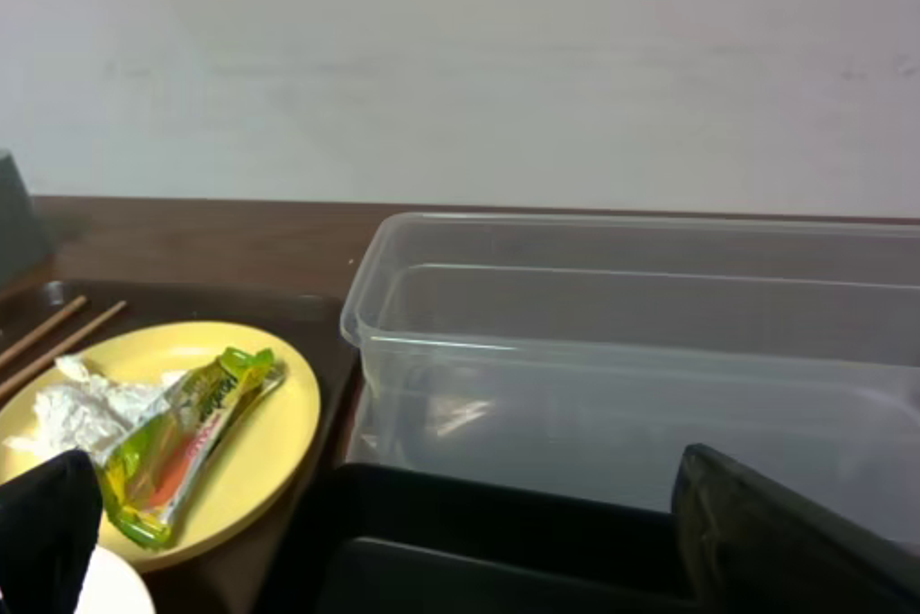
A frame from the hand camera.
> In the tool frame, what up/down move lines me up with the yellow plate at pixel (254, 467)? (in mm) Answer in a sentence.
The gripper should go 147 millimeters down.
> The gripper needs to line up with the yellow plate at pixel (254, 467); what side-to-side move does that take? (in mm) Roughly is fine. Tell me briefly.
66 millimeters to the left.
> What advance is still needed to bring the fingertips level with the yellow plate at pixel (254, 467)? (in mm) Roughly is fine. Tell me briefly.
173 millimeters or so.
